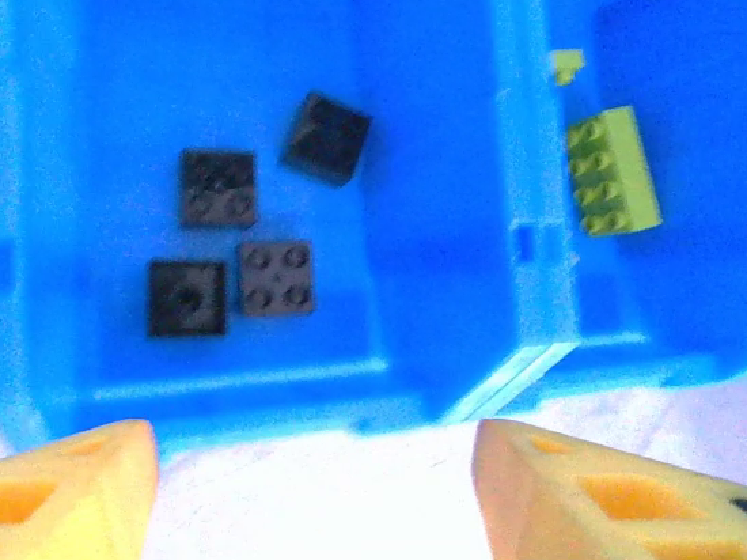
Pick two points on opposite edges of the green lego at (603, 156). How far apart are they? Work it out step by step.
Real span ~ 6.3 cm
Endpoints: (593, 115), (624, 232)
Apparent span = sqrt((624 - 593)**2 + (232 - 115)**2) = 121 px
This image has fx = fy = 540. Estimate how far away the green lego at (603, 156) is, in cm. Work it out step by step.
Depth = focal length * real span / apparent span = 540 * 6.3 / 121 = 28.1 cm
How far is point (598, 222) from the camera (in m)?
0.287
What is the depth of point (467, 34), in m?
0.180
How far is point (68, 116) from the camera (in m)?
0.209
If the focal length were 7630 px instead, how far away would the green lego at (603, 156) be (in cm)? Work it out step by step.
Depth = focal length * real span / apparent span = 7630 * 6.3 / 121 = 397.3 cm
